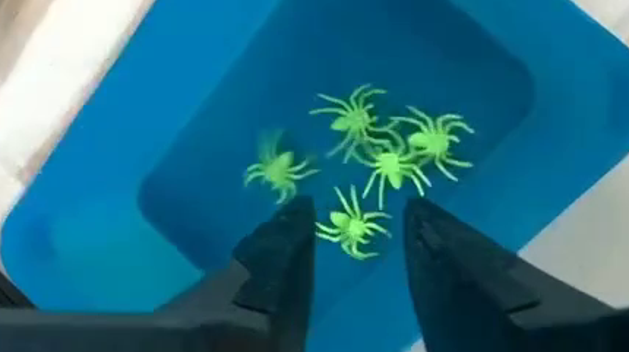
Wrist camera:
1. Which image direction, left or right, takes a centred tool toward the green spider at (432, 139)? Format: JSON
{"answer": "right"}
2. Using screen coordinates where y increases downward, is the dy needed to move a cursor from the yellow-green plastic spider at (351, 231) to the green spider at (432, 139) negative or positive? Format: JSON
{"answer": "negative"}
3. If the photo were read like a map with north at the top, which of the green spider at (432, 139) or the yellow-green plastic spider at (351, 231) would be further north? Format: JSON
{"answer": "the green spider"}
